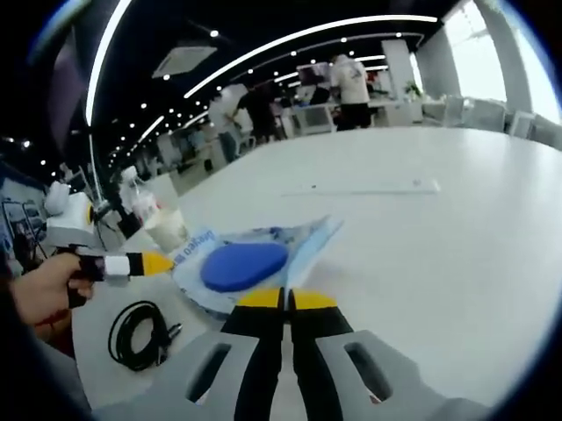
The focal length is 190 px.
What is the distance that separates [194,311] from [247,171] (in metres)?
0.515

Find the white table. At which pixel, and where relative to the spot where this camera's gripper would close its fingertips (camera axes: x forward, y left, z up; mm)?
[421, 254], offset (25, -133, 5)

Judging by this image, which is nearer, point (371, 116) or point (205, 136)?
point (371, 116)

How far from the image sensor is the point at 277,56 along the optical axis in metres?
3.911

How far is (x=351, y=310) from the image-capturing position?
0.439ft

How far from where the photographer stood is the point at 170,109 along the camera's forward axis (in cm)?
407.8

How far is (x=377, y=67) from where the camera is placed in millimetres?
3881

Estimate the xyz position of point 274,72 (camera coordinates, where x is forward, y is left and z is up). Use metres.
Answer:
(4.600, 0.315, 4.121)

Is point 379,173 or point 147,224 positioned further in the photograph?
point 379,173

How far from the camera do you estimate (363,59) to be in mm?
3919

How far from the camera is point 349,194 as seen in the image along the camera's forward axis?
0.997 feet

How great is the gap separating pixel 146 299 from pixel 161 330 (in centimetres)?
10.2

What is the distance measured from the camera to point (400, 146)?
44.2cm

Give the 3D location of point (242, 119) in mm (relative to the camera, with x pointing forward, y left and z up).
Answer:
(2713, 674, 1410)

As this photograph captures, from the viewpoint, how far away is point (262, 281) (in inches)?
5.72

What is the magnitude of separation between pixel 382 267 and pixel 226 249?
169mm

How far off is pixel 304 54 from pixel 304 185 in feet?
18.949

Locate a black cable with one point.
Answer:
[139,331]
